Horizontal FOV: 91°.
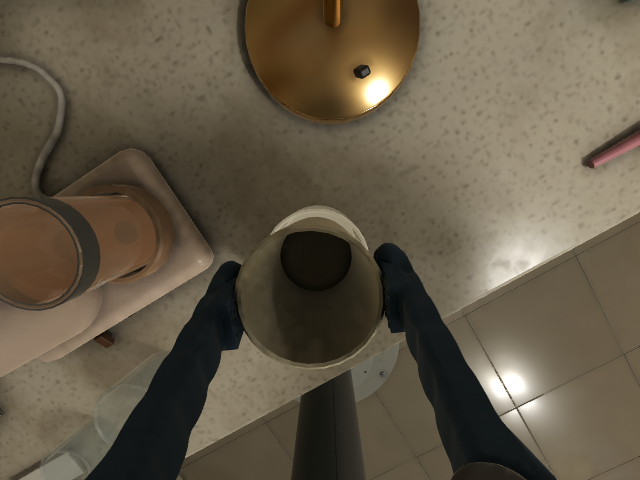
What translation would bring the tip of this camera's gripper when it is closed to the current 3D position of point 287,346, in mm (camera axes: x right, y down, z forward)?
(-13, 34, -10)

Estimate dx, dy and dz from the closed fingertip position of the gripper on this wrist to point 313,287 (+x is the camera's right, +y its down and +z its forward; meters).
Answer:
(-0.001, 0.015, 0.074)

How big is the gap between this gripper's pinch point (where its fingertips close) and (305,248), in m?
0.071

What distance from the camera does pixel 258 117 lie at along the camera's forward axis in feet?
0.900

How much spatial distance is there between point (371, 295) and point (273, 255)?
0.081m

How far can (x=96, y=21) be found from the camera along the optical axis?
26.4 cm

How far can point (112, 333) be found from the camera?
1.017 ft

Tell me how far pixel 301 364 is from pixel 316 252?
0.342 ft

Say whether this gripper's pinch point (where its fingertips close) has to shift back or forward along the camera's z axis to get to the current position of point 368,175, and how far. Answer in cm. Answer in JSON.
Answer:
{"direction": "forward", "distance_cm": 10.6}

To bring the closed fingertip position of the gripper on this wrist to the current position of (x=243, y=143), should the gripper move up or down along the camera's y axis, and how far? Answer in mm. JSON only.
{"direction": "up", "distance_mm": 107}

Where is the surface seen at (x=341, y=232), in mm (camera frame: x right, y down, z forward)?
(10, -3, 144)

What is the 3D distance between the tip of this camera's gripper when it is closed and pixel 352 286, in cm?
5.0

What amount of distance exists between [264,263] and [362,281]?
2.40 inches

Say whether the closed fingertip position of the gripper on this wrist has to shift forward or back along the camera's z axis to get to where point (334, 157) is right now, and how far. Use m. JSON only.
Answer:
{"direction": "forward", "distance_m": 0.104}

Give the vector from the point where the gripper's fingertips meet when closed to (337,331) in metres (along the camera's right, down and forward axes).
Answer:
(0.014, 0.030, 0.004)

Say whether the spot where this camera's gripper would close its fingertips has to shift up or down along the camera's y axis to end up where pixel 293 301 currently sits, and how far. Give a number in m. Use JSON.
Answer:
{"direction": "down", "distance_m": 0.021}

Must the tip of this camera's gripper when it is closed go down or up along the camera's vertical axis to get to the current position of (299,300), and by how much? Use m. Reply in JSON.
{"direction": "down", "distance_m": 0.021}

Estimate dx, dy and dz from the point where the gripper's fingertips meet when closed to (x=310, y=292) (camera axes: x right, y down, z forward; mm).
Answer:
(-3, 19, 71)

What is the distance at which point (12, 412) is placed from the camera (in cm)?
32.6

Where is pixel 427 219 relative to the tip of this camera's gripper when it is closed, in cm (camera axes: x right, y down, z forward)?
(10.2, -4.1, 11.1)
